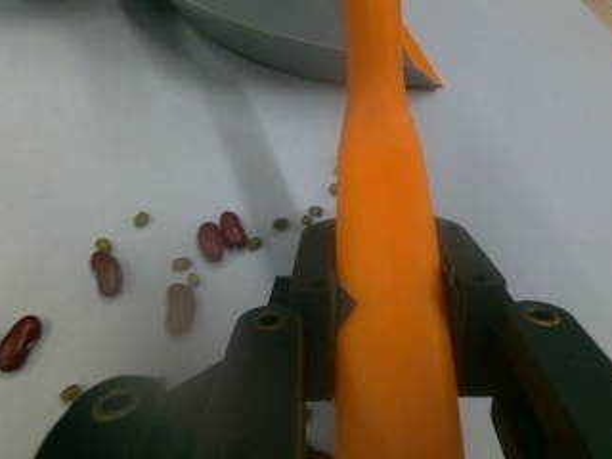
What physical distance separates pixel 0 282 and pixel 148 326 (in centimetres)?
4.9

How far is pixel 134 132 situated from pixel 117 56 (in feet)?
0.17

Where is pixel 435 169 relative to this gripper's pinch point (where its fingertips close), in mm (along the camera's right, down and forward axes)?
(43, -35, 82)

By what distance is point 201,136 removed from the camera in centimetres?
18.5

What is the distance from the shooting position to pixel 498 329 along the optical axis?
70mm

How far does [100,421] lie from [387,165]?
0.06 m

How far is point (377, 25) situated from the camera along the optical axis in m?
0.08

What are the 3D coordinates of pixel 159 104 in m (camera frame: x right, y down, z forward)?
(-0.065, -0.056, 0.192)

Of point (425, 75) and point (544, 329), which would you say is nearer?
point (544, 329)

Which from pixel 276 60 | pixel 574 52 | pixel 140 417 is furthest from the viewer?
pixel 574 52

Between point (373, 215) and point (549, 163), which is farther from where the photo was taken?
point (549, 163)

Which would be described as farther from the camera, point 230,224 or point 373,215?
point 230,224

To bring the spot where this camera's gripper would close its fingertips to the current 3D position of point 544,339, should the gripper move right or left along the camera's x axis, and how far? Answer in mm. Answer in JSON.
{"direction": "right", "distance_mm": 18}

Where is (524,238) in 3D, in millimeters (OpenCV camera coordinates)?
(98, 4, 178)

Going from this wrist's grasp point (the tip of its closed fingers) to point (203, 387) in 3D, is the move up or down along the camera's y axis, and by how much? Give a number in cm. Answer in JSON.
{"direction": "down", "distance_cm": 1.9}

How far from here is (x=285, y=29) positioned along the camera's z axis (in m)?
0.23

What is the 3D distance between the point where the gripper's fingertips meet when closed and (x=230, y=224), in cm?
6.7

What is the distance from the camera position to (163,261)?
152mm

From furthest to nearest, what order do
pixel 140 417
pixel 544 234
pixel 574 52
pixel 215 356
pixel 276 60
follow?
pixel 574 52 → pixel 276 60 → pixel 544 234 → pixel 215 356 → pixel 140 417

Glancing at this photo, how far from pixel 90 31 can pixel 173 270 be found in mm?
141

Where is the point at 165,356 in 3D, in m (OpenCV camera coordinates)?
(-0.044, 0.040, 0.134)

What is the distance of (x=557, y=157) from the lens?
20.9cm

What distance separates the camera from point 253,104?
20.0cm

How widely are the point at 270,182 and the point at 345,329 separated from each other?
0.11 metres

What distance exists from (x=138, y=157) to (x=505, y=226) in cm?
16.0

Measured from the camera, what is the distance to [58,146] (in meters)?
0.17

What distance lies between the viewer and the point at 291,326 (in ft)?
0.23
